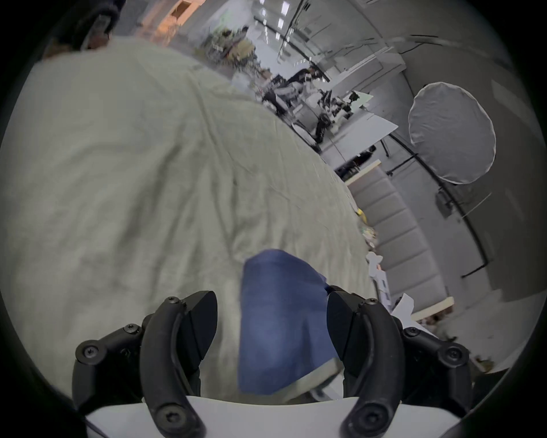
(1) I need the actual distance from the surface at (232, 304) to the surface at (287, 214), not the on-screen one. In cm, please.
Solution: A string stretched from the surface at (232, 304) to the surface at (287, 214) would measure 21.5 centimeters.
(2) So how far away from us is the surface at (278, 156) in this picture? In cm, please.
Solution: The estimated depth of the surface at (278, 156) from the camera is 47.0 centimeters.
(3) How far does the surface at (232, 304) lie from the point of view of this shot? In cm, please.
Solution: The distance from the camera to the surface at (232, 304) is 15.5 centimeters.
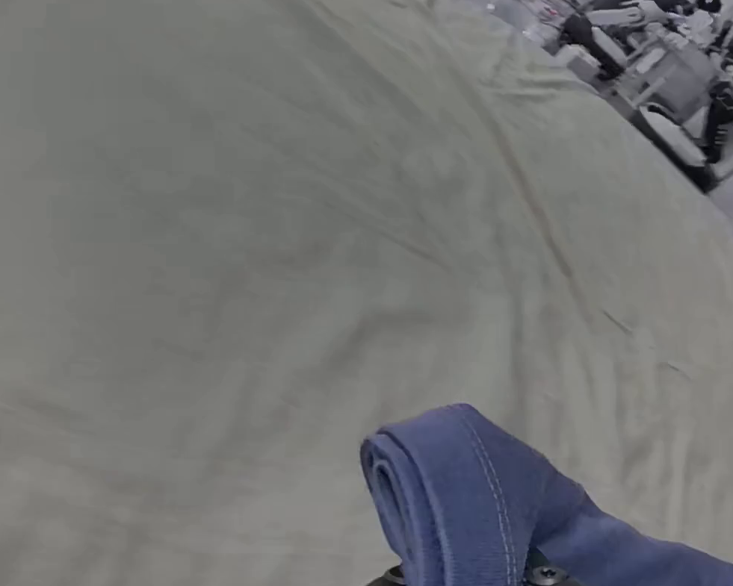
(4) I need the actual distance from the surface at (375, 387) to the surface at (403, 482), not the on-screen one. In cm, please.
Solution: A string stretched from the surface at (375, 387) to the surface at (403, 482) would measure 14.0 centimeters.
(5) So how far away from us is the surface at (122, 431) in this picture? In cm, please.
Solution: The estimated depth of the surface at (122, 431) from the camera is 16.9 centimeters.
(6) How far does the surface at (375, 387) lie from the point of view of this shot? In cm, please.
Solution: The distance from the camera to the surface at (375, 387) is 22.6 centimeters.
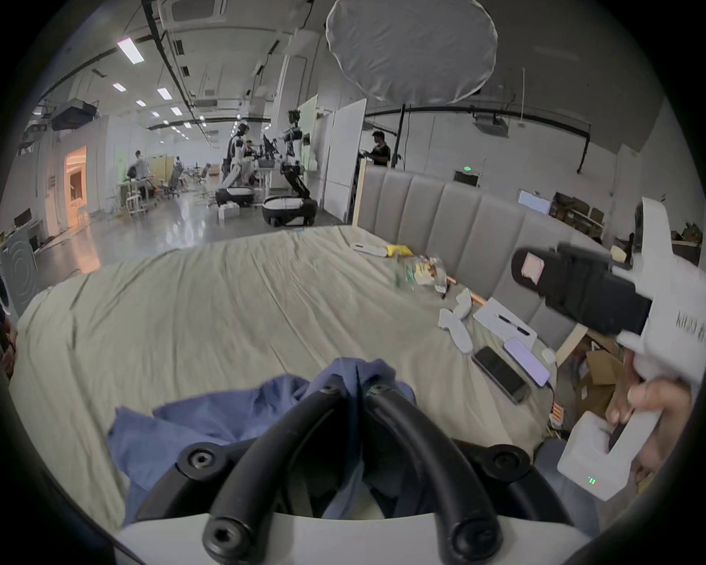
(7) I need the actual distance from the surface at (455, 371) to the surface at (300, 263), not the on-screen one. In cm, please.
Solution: A string stretched from the surface at (455, 371) to the surface at (300, 263) would measure 55.4 centimeters.
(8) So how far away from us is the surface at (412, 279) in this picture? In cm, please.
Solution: The estimated depth of the surface at (412, 279) from the camera is 67.9 centimeters.
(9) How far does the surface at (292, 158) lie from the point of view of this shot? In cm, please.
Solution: The distance from the camera to the surface at (292, 158) is 213.6 centimeters.
